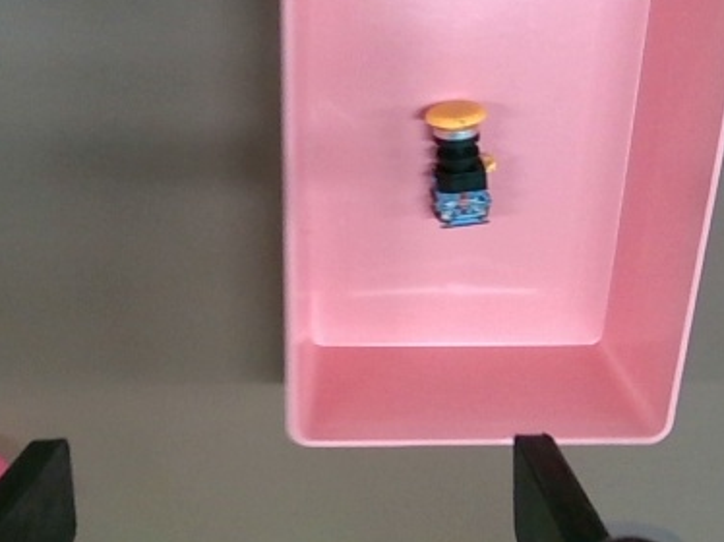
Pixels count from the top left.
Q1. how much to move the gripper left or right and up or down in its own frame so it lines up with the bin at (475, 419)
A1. 9.9 cm to the right / 13.6 cm down.

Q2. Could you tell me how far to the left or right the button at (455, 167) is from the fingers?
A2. 8.7 cm to the right.

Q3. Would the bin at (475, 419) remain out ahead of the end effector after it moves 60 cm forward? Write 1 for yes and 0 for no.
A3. 0

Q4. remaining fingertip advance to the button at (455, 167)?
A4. About 33.1 cm.

